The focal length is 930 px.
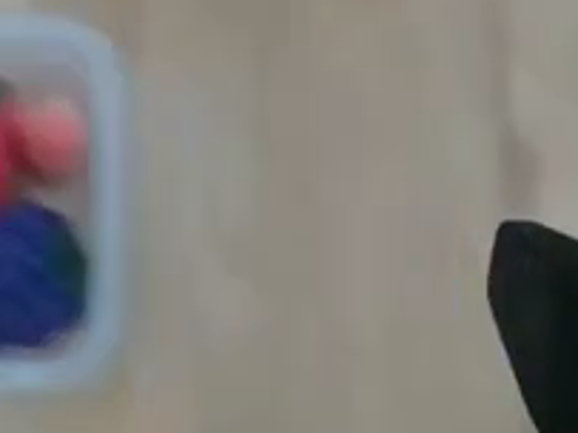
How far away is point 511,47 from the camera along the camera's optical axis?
376mm

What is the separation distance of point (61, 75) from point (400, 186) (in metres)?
0.134

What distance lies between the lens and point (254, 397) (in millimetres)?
337

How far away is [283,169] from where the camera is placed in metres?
0.354

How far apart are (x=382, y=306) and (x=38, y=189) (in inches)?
5.20

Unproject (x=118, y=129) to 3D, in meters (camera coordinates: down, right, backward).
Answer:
(-0.028, -0.056, -0.298)

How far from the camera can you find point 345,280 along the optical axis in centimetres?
34.9

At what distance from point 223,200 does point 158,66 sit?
0.193 feet

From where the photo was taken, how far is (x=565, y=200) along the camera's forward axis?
36.6 cm

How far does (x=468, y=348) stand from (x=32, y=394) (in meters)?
0.156

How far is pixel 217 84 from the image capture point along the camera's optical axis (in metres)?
0.357

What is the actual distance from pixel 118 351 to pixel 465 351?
0.124 metres

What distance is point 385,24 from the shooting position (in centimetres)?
37.1

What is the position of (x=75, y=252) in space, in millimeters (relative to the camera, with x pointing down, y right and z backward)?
(12, -70, -300)

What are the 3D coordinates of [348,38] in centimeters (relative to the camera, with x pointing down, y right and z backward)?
(-7.1, 2.3, -36.8)

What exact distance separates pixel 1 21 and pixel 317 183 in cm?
13.2

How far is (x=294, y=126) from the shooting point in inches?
14.10

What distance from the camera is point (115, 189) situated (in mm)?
296
